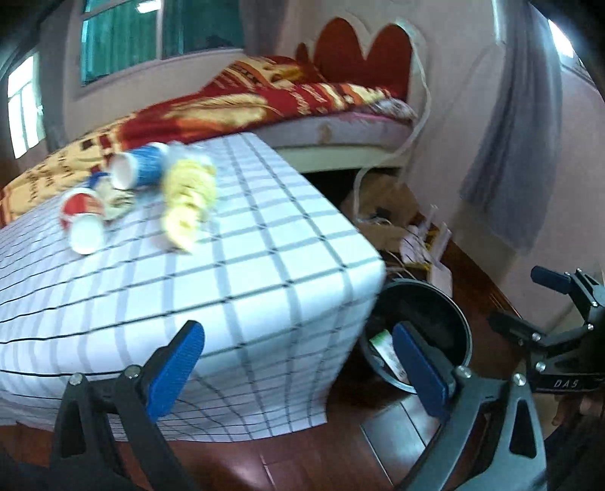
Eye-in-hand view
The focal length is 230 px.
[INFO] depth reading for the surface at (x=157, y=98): 131.1 cm
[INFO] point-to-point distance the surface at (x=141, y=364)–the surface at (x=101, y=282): 9.9 cm
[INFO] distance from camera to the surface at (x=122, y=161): 22.5 cm
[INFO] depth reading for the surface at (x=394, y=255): 83.5 cm
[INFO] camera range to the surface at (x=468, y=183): 52.8 cm
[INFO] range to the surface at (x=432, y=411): 6.1 cm
